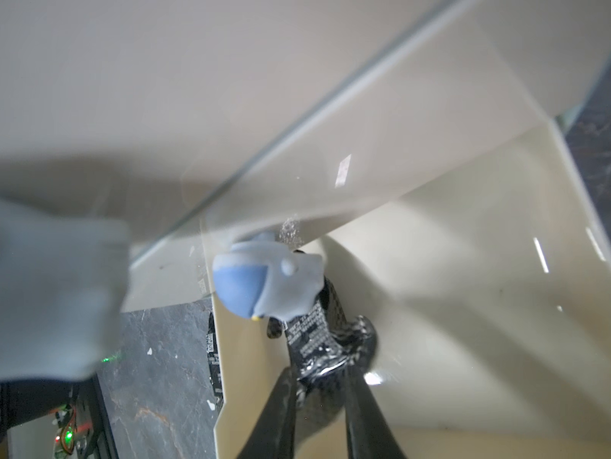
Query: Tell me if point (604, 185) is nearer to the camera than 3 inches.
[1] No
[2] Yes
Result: 1
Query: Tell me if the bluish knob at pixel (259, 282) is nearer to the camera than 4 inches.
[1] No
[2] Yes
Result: 2
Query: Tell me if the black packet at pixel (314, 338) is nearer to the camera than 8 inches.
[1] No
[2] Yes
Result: 2
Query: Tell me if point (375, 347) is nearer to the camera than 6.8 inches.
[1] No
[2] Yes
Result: 2
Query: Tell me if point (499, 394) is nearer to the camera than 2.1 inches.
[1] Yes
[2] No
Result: 2
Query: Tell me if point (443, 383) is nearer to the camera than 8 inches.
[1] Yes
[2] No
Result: 1
